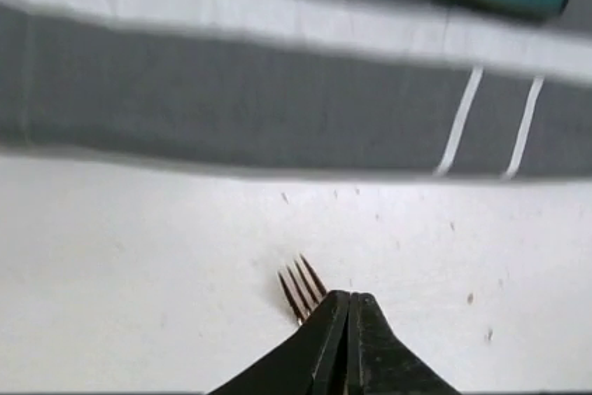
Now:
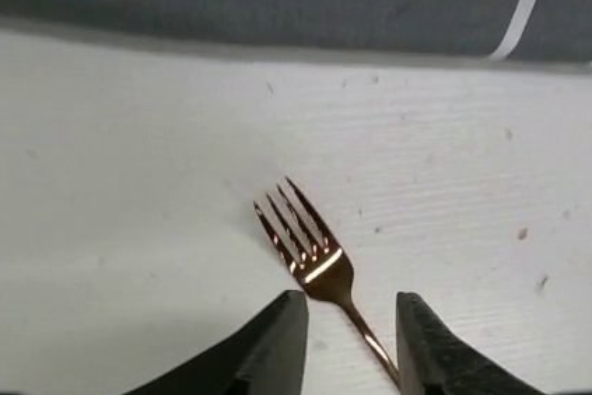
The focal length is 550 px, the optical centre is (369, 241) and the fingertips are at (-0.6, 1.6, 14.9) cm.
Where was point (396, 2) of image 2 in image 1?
[370, 138]
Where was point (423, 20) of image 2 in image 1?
[388, 149]
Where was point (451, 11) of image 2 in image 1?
[406, 144]
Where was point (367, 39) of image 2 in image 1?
[352, 162]
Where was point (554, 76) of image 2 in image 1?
[481, 186]
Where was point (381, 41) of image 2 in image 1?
[361, 163]
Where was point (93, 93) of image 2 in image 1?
[166, 201]
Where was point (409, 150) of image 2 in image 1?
[383, 239]
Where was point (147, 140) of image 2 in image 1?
[200, 233]
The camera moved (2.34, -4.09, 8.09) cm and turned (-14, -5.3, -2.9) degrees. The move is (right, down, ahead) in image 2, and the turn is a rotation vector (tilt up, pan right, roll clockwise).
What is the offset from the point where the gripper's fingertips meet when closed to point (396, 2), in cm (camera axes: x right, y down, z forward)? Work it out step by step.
In image 1: (370, 138)
Lens distortion: small
Without the rotation = (370, 138) rotated by (14, 5.3, 2.9) degrees = (433, -10)
Shift in x = 433 - 396 = 37 px
Pixels from centre = 433 - 369 = 64 px
Depth = (focal length × move right - pixels from centre × move ahead) / shift = (550 × 2.34 - 64 × 8.09) / 37 = (1287 - 517.76) / 37 = 769.24 / 37 = 20.8 cm
Right of the camera = (x - centre x) × depth / focal length = (396 - 369) × 20.8 / 550 = 1.0 cm
Down from the camera = (y - centre y) × depth / focal length = (2 - 241) × 20.8 / 550 = -9.0 cm
From the fingertips = (right, down, depth) - fingertips = (1.0, -9.0, 20.8) - (-0.6, 1.6, 14.9) = (1.6, -10.6, 5.9) cm
Between the fingers? no
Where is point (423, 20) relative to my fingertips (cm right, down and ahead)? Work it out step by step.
In image 1: (388, 149)
Lens distortion: small
Without the rotation = (388, 149) rotated by (14, 5.3, 2.9) degrees = (452, 3)
Shift in x = 452 - 423 = 29 px
Pixels from centre = 452 - 369 = 83 px
Depth = (focal length × move right - pixels from centre × move ahead) / shift = (550 × 2.34 - 83 × 8.09) / 29 = (1287 - 671.47) / 29 = 615.53 / 29 = 21.2 cm
Right of the camera = (x - centre x) × depth / focal length = (423 - 369) × 21.2 / 550 = 2.1 cm
Down from the camera = (y - centre y) × depth / focal length = (20 - 241) × 21.2 / 550 = -8.5 cm
From the fingertips = (right, down, depth) - fingertips = (2.1, -8.5, 21.2) - (-0.6, 1.6, 14.9) = (2.7, -10.1, 6.3) cm
Between the fingers? no
